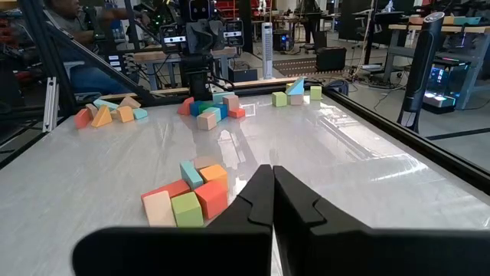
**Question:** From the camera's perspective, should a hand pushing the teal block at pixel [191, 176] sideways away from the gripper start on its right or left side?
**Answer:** Right

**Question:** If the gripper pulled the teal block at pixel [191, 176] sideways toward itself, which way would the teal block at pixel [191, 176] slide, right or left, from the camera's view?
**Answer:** Right

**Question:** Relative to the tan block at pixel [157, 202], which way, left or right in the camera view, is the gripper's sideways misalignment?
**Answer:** Right

